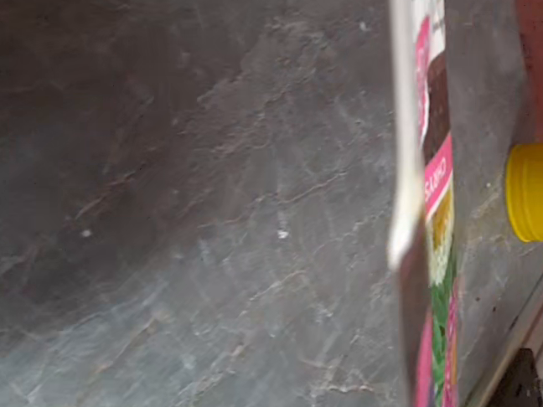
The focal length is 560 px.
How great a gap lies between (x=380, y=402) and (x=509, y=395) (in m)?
0.175

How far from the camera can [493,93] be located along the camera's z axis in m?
0.479

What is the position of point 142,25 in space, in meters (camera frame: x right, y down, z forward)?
(-0.047, -0.067, 0.247)

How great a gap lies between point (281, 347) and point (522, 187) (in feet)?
0.967

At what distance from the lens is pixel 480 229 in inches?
17.54

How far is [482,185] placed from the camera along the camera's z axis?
0.453 m

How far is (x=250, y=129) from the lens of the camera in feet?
0.927

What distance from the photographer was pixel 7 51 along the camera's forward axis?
0.214 m

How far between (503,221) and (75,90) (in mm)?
378

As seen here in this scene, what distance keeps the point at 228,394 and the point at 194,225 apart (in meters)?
0.072

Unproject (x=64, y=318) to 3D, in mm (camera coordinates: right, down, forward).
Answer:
(-65, 36, 223)

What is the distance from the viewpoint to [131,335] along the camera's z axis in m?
0.239

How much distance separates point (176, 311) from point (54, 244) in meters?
0.054

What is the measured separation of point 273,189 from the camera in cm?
29.2

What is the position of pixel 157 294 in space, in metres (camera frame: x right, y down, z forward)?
(-0.040, 0.033, 0.246)

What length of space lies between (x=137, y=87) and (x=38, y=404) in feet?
0.363

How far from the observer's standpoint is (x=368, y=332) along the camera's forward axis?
0.339m

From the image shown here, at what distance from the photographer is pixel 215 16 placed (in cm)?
27.2
